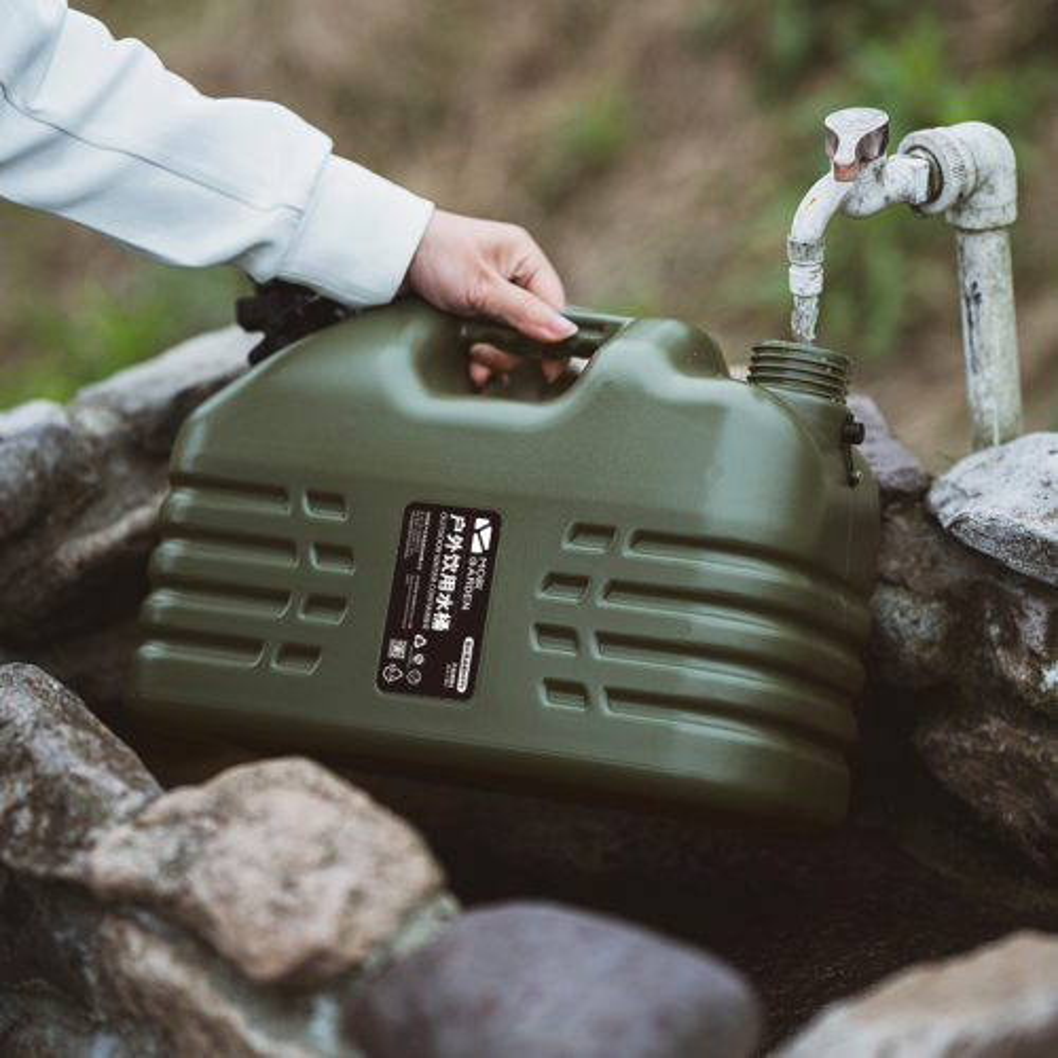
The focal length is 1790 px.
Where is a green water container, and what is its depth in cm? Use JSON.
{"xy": [527, 568], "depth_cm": 98.0}
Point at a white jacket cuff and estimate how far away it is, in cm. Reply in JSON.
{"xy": [356, 235], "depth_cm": 108.7}
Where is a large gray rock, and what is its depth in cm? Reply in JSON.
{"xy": [278, 868], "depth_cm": 77.2}
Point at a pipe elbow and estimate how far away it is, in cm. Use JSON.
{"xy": [970, 174], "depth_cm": 109.5}
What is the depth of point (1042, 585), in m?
1.029
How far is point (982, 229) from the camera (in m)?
1.127
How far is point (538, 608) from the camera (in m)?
0.976
